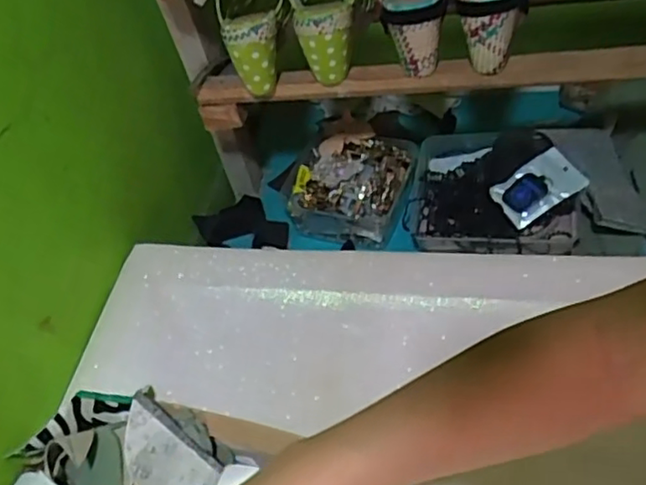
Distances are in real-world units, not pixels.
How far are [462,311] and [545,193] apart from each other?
0.231m

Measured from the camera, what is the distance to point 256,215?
902 mm

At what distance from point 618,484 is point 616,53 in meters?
0.407

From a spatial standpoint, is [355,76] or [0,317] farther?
[355,76]

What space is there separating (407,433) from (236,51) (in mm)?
462

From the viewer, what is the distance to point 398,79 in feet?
2.260

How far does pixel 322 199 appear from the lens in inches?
33.40

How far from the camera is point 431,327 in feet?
2.033

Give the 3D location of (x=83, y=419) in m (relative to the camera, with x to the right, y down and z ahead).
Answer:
(-0.202, 0.149, 0.528)

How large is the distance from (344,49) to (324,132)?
0.784 ft

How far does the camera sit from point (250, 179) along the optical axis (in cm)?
94.5

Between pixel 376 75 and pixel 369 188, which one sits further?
pixel 369 188

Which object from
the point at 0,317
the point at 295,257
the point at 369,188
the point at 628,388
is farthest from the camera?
the point at 369,188

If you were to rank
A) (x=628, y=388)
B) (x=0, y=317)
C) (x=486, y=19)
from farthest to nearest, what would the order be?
1. (x=486, y=19)
2. (x=0, y=317)
3. (x=628, y=388)

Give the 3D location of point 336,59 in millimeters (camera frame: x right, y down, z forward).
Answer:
(14, -199, 679)

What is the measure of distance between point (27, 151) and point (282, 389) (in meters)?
0.327

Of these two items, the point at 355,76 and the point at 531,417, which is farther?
the point at 355,76

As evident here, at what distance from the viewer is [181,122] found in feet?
2.912

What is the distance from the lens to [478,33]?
62.4 centimetres

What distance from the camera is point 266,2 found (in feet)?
2.724

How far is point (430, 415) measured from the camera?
359 millimetres

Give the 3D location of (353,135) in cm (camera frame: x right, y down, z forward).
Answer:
(4.3, -15.3, 89.8)

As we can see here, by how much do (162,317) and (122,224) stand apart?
15.4 centimetres
